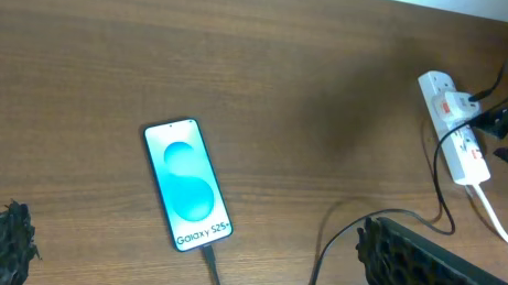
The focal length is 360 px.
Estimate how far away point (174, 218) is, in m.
0.427
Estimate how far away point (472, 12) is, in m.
0.829
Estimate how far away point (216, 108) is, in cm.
51.6
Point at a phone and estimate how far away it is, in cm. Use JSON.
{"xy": [182, 166], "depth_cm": 45.7}
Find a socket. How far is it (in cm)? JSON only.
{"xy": [468, 168], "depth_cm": 58.5}
